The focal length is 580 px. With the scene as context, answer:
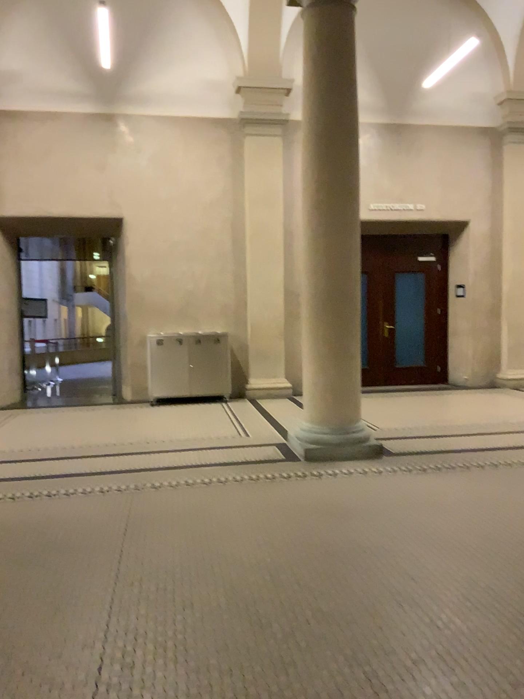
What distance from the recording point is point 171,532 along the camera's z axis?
3443mm

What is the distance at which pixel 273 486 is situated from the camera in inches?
172

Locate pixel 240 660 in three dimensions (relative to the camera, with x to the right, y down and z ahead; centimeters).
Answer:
(-8, 119, 218)

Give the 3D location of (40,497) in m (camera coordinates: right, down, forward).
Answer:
(-1.59, 1.12, 4.20)

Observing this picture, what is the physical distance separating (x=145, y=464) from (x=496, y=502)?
2792 mm

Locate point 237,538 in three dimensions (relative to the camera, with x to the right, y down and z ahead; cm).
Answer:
(-13, 113, 335)

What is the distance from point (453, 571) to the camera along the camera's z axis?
9.54 feet

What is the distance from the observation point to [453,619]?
2.45m

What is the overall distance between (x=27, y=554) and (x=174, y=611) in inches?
43.4

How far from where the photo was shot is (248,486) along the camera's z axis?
14.4ft

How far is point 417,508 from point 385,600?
4.33ft

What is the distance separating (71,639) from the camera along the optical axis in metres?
2.33

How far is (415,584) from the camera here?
2.76 m

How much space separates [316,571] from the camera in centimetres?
291

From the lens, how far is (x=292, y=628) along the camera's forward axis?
2395 millimetres
